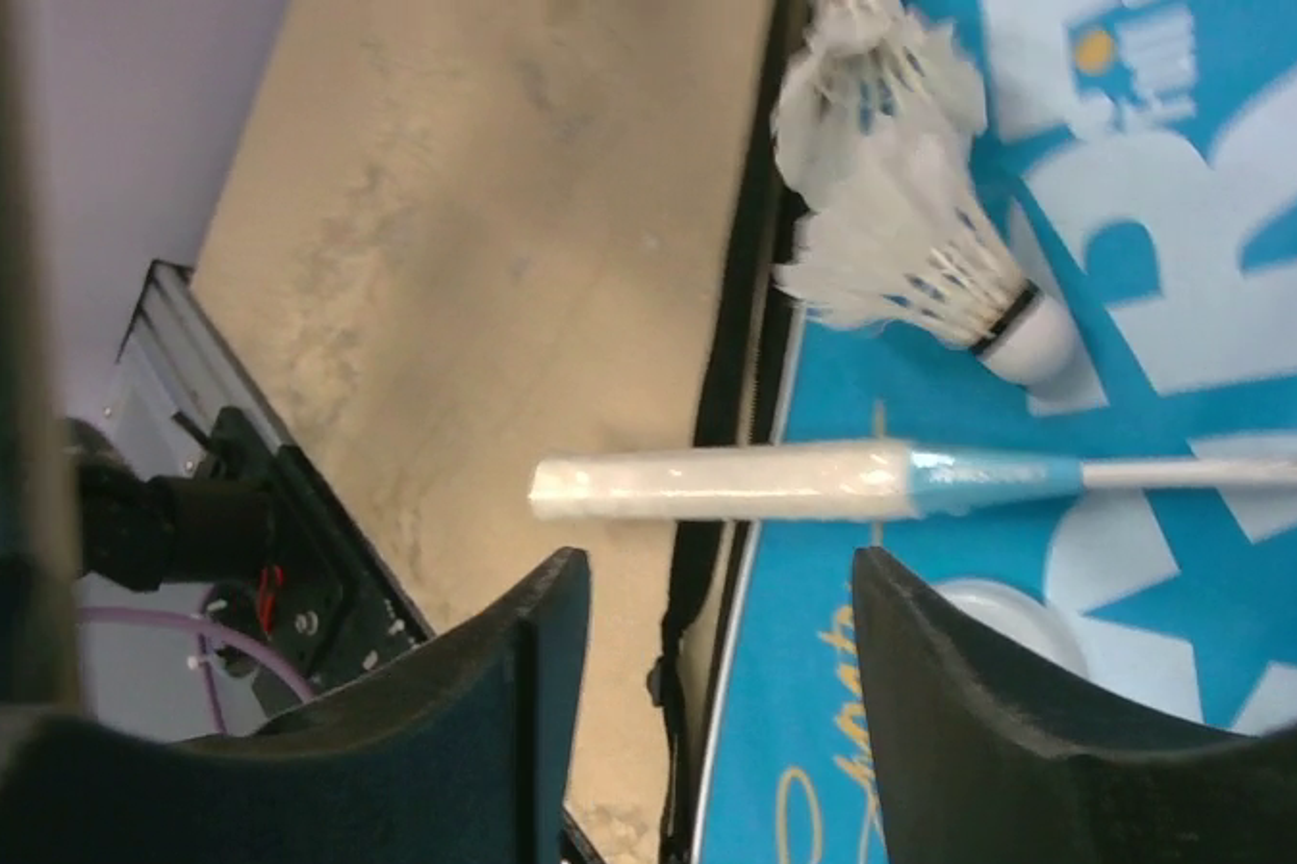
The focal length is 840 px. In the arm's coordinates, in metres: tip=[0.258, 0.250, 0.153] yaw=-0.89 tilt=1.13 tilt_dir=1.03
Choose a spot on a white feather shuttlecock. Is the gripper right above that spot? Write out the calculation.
White feather shuttlecock: at (880, 66)
Going straight down, the gripper lands at: (986, 566)
Gap right in the image ≈ -0.011 m
Gap up in the image ≈ 0.150 m
Image right, in the arm's axes = (cos(yaw), sin(yaw)) = (cos(-0.89), sin(-0.89)) = (0.629, -0.777)
Image up, in the arm's axes = (-sin(yaw), cos(yaw)) = (0.777, 0.629)
Move = gap right × image right + gap up × image up = -0.011 × (0.629, -0.777) + 0.150 × (0.777, 0.629) = (0.110, 0.103) m
Target = tip + move = (0.258, 0.250) + (0.110, 0.103) = (0.368, 0.353) m
Distance to move = √(0.110² + 0.103²) = 0.151 m
Lined up (within 0.02 m)? 0.151 ≥ 0.02, so no
